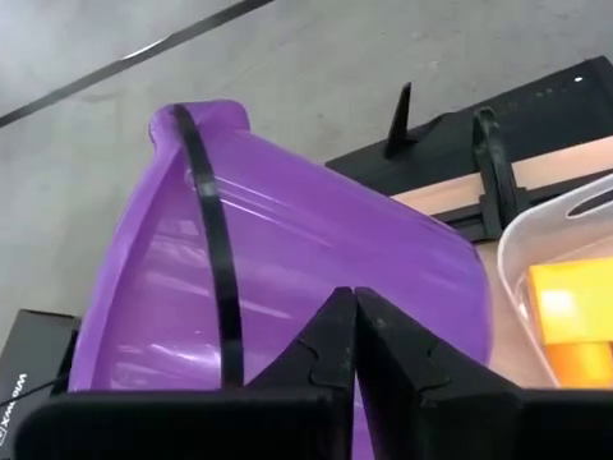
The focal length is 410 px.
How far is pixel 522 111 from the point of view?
1.847ft

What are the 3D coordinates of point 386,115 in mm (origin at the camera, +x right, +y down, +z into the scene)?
(240, -343, 1237)

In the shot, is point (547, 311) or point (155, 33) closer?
point (547, 311)

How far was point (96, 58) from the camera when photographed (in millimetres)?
1971

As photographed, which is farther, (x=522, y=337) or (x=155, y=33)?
(x=155, y=33)

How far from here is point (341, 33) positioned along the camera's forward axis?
1411mm

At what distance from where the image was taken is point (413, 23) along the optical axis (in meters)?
1.298

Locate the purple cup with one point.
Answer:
(293, 281)

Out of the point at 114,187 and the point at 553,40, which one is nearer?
the point at 553,40

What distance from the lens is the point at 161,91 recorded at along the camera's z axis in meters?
1.711

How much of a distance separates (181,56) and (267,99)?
0.532 metres

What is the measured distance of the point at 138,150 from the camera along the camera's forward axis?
1658 millimetres

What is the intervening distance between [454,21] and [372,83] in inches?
11.89

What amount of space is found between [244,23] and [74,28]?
1074 mm

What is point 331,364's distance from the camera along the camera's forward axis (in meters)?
0.065

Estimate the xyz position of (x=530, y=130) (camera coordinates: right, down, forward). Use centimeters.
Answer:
(29.9, -13.2, 54.0)

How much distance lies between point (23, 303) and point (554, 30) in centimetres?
204.3

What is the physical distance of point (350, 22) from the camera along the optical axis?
1.409m
